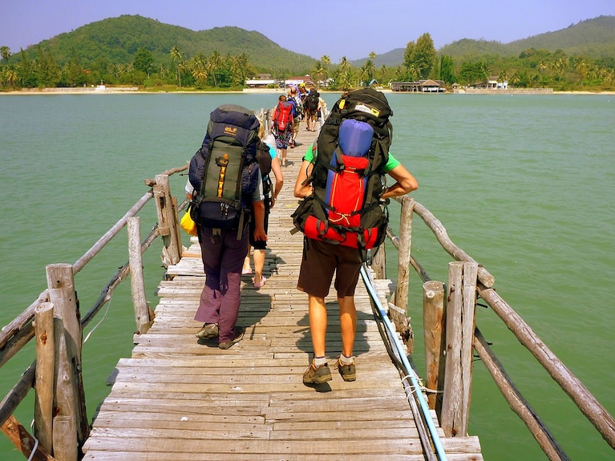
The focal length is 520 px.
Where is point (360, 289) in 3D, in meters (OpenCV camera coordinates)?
(0.63, 0.70, 6.22)

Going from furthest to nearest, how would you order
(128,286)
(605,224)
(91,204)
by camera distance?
(91,204)
(605,224)
(128,286)

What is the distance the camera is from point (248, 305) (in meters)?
5.65

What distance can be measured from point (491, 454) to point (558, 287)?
550cm

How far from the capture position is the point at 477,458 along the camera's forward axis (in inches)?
137

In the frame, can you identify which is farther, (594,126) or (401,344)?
(594,126)

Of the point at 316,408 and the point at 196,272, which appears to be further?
the point at 196,272

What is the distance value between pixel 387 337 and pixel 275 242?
11.5 feet

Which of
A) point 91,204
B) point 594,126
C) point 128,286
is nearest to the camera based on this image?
point 128,286

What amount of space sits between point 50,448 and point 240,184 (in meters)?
2.27

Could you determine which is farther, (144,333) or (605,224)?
(605,224)

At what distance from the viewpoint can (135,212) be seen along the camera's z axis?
220 inches

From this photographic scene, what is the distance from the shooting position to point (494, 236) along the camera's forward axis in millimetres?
13671

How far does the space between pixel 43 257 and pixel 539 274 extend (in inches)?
435

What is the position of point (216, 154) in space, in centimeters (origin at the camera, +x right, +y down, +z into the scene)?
(-69, -58, 394)

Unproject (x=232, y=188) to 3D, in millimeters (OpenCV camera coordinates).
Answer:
(-575, -322, 4008)

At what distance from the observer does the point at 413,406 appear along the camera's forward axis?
3.82 metres

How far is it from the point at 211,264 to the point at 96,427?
1.50 m

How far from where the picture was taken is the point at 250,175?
4061 millimetres

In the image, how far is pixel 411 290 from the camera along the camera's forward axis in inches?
398

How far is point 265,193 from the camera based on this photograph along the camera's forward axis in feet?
14.8

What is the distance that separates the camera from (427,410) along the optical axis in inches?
144

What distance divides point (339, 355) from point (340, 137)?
6.53 feet
